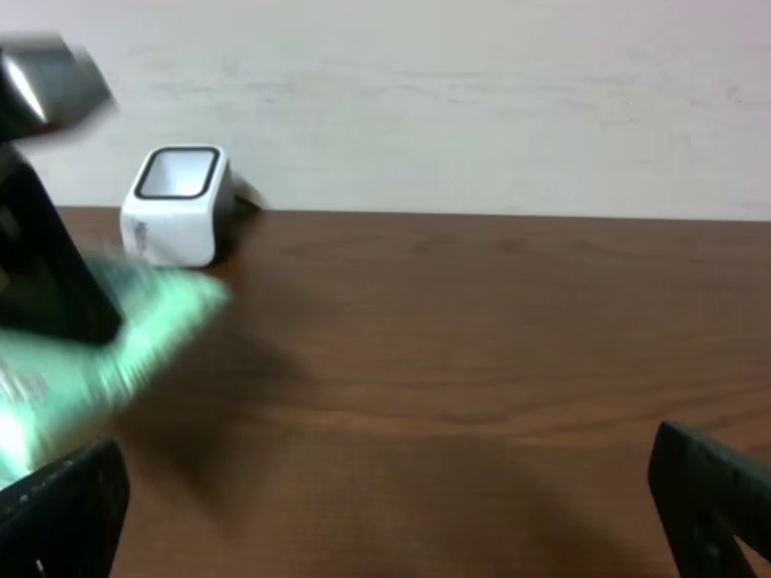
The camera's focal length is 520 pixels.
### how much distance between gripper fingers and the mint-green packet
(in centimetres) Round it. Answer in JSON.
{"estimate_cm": 15}

